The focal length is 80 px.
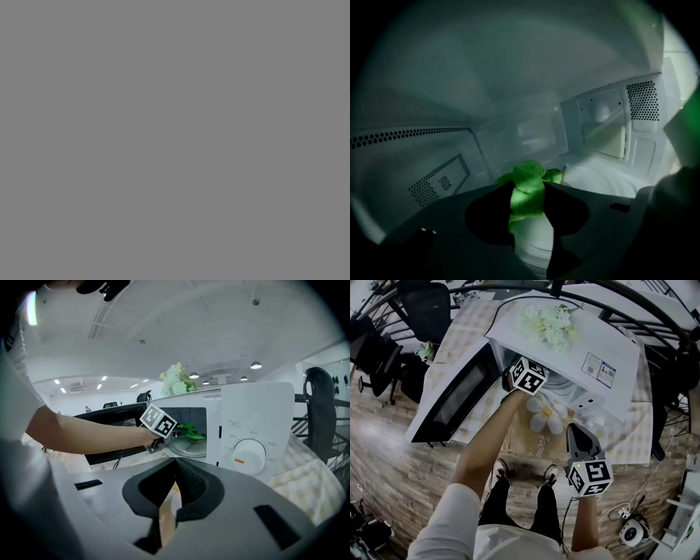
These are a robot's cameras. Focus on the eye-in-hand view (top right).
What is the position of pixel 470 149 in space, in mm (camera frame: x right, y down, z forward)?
(-136, 23, 179)

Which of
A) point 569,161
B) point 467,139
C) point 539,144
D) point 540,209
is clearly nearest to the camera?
point 540,209

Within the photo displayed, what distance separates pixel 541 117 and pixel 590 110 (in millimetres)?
136

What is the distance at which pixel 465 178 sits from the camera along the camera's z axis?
142 mm

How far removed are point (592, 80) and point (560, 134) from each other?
192 mm

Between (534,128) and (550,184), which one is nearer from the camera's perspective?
(550,184)

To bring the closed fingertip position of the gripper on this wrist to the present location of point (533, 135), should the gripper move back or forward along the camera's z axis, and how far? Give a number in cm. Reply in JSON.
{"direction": "forward", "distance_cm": 14.0}

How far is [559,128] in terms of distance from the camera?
26.5 centimetres

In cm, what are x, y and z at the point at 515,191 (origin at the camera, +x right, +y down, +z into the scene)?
(-1.2, 5.9, 8.5)

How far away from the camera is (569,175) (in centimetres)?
17.2

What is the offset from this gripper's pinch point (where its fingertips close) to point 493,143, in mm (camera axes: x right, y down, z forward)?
(-98, -45, 115)

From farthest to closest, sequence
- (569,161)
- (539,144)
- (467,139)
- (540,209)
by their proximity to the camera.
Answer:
(539,144) > (569,161) > (467,139) > (540,209)

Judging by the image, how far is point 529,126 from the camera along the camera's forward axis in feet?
0.80

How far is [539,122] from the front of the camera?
0.812 feet

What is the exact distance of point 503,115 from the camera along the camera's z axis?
20.6cm

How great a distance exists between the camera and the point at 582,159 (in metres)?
0.19

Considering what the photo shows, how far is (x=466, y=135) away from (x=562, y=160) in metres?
0.27

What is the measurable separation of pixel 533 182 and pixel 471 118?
6.56 inches

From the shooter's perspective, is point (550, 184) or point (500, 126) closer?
point (550, 184)

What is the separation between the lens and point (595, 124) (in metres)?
0.15

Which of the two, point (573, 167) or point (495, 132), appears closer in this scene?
point (573, 167)

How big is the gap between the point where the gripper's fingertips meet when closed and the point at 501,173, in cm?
16.3

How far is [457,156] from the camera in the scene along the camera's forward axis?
0.14m

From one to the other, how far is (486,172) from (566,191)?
0.21 m

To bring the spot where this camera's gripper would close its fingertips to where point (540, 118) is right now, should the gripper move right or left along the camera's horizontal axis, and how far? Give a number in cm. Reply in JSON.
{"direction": "right", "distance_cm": 3.7}

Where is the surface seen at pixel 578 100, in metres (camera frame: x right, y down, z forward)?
(0.133, -0.103, 0.178)

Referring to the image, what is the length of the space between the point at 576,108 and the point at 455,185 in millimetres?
319
